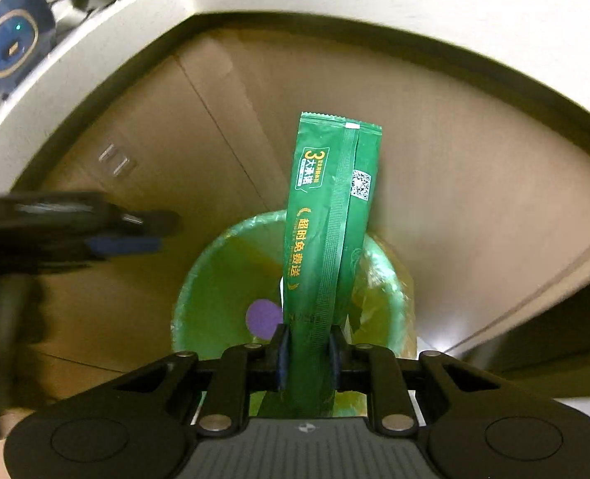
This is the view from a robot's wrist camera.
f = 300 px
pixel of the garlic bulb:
No garlic bulb in view
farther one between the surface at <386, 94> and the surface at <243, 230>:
The surface at <243, 230>
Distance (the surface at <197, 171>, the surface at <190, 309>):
19.1 cm
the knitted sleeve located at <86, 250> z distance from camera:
Not in view
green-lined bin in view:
Yes
